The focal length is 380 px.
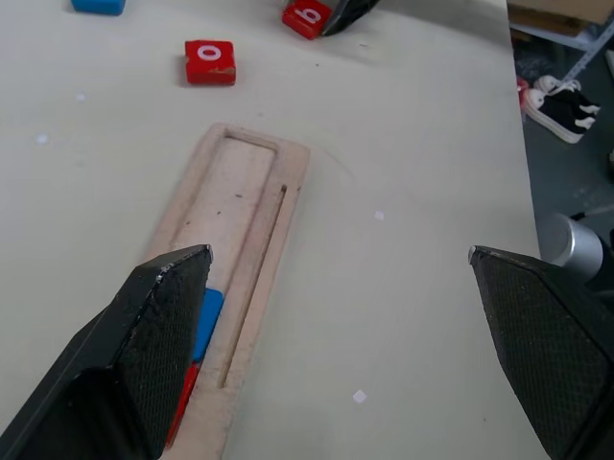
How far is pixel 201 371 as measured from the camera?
15.3 centimetres

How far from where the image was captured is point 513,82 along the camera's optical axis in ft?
0.951

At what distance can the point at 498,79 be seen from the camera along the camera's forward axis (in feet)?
0.949

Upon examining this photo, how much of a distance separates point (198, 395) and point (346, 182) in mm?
137

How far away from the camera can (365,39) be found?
0.289 metres

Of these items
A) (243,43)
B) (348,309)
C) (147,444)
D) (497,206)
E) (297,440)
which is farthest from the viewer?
(243,43)

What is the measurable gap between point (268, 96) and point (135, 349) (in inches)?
8.43

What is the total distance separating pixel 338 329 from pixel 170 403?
113 mm

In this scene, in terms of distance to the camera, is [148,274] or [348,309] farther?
[348,309]

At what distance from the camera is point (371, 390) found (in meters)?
0.166

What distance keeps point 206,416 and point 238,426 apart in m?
0.013

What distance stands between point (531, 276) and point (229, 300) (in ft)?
0.410

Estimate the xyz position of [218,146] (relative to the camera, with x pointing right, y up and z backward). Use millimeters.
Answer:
(-51, 49, -219)

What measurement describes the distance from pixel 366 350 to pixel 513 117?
209 millimetres

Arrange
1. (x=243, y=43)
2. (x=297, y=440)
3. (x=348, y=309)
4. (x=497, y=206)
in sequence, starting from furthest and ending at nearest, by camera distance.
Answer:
(x=243, y=43)
(x=497, y=206)
(x=348, y=309)
(x=297, y=440)

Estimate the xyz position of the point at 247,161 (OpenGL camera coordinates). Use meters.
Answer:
(-0.034, 0.040, -0.217)

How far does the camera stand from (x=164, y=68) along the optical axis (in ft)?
0.801

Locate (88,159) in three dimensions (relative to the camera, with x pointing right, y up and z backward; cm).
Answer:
(-11.8, 3.9, -20.2)

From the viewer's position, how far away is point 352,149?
236 mm

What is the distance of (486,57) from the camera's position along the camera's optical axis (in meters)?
0.299

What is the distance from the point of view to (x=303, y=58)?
0.269 meters

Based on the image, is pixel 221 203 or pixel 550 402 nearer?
pixel 550 402

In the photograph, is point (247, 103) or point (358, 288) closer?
point (358, 288)
